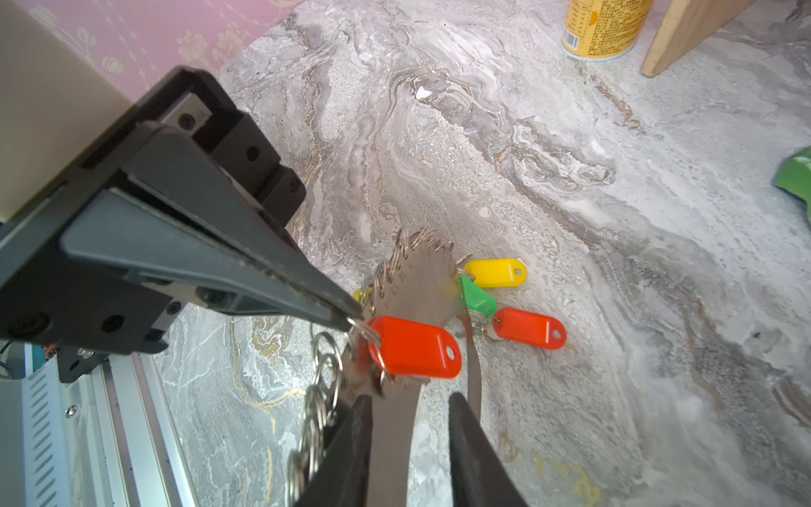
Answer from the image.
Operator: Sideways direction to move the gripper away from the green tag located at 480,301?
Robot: left
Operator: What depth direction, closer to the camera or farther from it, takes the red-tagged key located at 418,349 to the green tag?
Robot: farther
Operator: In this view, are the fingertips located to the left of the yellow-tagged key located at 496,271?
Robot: yes
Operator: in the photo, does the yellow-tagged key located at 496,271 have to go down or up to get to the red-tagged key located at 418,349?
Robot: down
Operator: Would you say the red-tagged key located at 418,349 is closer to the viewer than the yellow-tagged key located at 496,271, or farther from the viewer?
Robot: closer
